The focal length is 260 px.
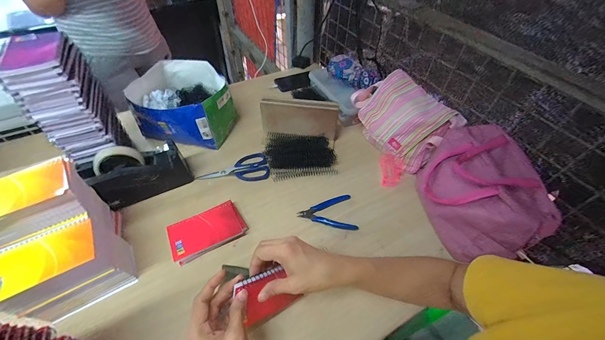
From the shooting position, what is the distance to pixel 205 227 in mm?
522

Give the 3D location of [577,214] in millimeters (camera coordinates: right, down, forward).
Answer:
(540, 88, 510)

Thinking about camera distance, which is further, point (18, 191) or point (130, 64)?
point (130, 64)

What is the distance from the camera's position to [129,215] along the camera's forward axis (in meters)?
0.57

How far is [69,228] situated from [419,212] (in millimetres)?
657

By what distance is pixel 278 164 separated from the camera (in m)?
0.67

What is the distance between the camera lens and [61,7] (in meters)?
0.93

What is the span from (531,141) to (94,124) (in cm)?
92.1

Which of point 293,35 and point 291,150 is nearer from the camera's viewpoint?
point 291,150

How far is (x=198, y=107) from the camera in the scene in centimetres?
59.4

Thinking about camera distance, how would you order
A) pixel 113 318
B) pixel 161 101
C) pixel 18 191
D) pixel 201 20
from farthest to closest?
pixel 201 20 > pixel 161 101 > pixel 113 318 > pixel 18 191

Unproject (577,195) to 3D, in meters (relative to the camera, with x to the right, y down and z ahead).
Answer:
(0.523, 0.048, 0.493)

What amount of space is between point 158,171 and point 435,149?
63.0cm

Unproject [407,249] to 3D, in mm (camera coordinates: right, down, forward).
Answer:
(217, 163, 533)

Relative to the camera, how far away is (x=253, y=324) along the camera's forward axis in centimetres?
44.1

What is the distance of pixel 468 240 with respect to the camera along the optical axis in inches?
19.63

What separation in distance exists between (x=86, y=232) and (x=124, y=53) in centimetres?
104.5

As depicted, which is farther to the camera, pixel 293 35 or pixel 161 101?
pixel 293 35

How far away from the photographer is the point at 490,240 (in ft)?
1.54

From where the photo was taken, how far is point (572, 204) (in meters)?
0.51

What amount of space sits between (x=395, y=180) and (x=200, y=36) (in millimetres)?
2318

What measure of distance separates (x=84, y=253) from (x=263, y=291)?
27.9 cm

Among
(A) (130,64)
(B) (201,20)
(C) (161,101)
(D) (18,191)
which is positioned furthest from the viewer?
(B) (201,20)
